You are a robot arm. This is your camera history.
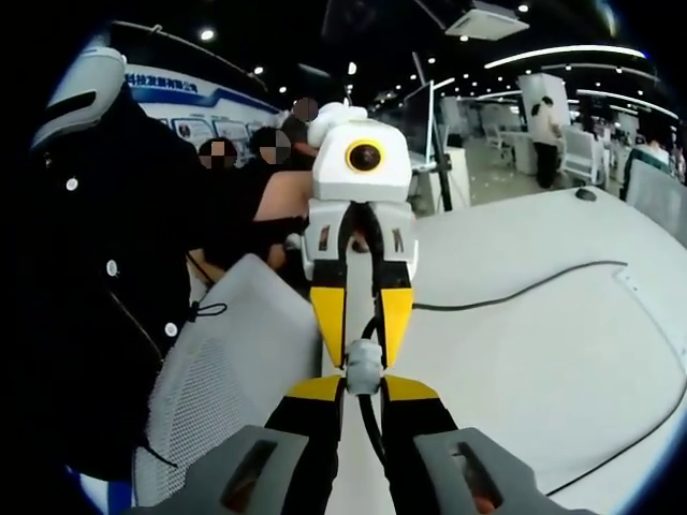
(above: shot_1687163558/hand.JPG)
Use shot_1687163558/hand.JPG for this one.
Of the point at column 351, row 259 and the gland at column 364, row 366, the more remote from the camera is the point at column 351, row 259.
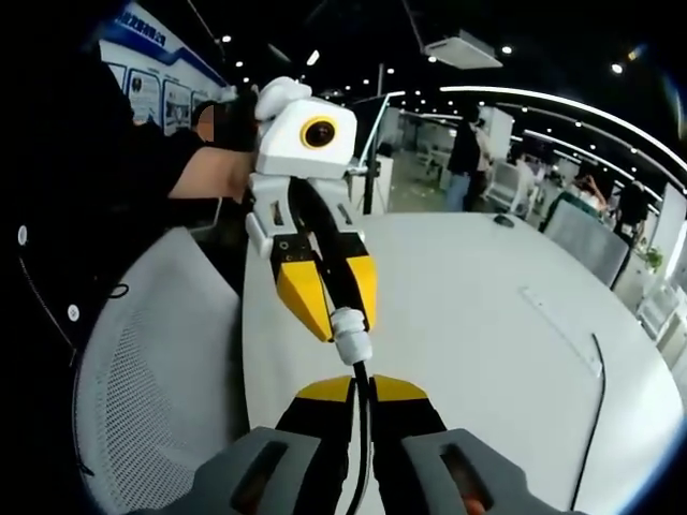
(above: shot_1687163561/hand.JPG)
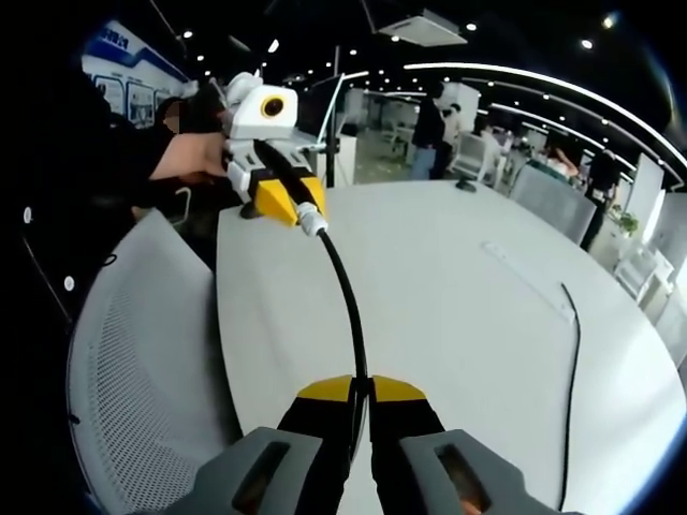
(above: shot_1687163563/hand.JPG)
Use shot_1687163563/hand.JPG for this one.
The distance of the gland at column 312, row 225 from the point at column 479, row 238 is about 20.3 in.
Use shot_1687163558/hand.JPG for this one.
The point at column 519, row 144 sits 102.1 in from the camera.
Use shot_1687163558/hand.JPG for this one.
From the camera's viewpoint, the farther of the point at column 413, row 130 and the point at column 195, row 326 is the point at column 413, row 130.
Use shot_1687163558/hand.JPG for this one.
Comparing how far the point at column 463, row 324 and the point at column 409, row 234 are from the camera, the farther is the point at column 463, row 324.
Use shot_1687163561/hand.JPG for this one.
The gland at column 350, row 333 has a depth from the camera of 4.7 in.
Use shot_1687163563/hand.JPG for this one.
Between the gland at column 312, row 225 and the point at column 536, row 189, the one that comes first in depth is the gland at column 312, row 225.
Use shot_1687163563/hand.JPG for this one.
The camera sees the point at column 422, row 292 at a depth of 14.5 in.
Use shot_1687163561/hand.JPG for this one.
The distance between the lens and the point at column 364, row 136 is 23.6 in.
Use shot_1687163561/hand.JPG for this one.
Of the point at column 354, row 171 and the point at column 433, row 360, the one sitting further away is the point at column 354, row 171.
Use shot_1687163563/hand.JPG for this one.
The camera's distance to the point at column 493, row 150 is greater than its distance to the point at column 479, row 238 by 66.6 in.
